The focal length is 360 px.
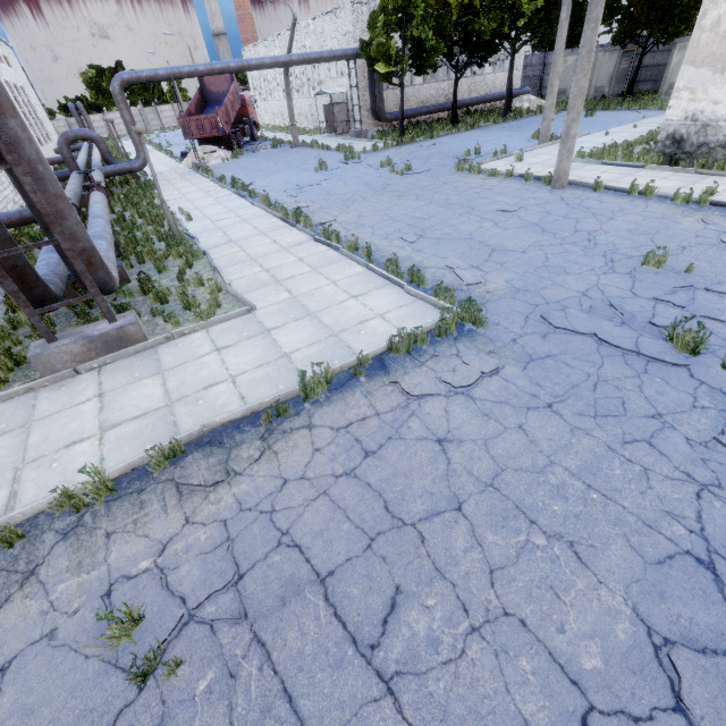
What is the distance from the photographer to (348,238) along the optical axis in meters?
10.8

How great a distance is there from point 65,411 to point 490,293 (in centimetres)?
791

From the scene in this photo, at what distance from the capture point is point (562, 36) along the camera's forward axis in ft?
53.0

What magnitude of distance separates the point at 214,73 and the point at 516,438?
27.1 m

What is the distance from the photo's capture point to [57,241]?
5.88 metres

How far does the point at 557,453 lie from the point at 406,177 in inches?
600

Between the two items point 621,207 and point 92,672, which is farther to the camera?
point 621,207

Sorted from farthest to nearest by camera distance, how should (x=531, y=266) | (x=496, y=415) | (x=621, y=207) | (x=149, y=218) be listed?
(x=149, y=218) > (x=621, y=207) > (x=531, y=266) > (x=496, y=415)

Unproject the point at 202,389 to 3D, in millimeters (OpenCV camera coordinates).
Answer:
(-2634, 437, 5957)

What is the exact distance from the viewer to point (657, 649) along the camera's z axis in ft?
9.25

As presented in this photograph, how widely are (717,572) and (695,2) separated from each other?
36627 mm

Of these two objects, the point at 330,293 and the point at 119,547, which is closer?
the point at 119,547

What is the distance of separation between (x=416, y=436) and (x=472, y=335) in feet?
8.12

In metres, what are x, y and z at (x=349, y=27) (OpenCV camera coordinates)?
(-0.94, -24.11, 26.11)

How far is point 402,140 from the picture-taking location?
2352 cm

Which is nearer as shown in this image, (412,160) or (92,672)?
(92,672)

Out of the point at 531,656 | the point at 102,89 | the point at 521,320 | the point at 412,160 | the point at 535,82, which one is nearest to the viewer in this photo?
the point at 531,656

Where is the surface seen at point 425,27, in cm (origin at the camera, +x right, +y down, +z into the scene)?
(374, -1991, 2156)

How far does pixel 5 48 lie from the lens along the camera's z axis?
39.6 metres

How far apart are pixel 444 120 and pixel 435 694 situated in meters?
34.5

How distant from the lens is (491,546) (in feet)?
11.6

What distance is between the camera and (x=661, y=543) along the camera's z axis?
3402 millimetres

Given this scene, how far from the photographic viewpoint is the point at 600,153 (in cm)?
1480
